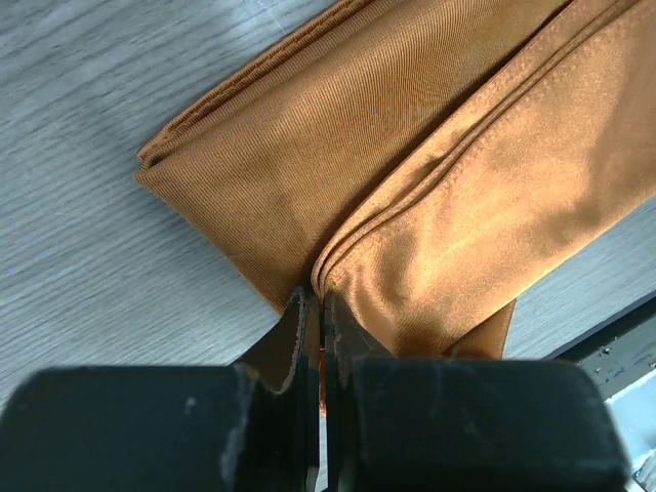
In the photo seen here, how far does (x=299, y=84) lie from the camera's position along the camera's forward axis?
106 mm

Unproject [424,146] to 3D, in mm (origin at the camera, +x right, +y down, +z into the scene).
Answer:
(31, -33, 131)

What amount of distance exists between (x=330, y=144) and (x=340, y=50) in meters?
0.025

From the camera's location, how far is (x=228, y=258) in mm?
129

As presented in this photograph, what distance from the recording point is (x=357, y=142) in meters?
0.124

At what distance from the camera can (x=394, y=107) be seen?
12.1cm

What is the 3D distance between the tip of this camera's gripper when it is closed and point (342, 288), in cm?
0.9

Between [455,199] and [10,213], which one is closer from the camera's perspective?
[10,213]

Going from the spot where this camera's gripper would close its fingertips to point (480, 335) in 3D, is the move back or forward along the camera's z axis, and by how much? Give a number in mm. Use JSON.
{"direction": "forward", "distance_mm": 42}

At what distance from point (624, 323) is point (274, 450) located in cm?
35.4

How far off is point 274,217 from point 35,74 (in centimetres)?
6.7

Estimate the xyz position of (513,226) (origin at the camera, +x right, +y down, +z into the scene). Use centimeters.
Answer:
(7.9, -1.0, 17.2)

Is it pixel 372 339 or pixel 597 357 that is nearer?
pixel 372 339

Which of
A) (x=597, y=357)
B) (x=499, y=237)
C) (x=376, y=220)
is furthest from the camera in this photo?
(x=597, y=357)

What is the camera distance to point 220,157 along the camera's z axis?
108mm

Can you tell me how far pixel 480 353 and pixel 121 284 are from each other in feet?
0.511

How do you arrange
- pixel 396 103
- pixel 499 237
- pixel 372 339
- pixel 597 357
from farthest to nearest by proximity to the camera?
1. pixel 597 357
2. pixel 499 237
3. pixel 396 103
4. pixel 372 339

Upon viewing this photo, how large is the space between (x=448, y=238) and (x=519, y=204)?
0.114 ft

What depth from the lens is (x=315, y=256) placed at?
5.54 inches

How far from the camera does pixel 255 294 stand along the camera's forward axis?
0.146m

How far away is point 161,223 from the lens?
117 mm

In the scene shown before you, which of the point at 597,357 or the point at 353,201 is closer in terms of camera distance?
the point at 353,201

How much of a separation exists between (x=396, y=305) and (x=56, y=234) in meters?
0.122

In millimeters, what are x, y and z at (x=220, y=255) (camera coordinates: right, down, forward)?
(-35, 2, 131)

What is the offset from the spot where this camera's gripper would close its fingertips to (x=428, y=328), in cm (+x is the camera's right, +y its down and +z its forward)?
(4.8, 1.8, 3.2)

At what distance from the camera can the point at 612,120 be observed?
15.8cm

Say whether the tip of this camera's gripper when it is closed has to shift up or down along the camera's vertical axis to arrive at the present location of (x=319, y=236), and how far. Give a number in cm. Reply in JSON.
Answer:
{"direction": "up", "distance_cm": 2.2}
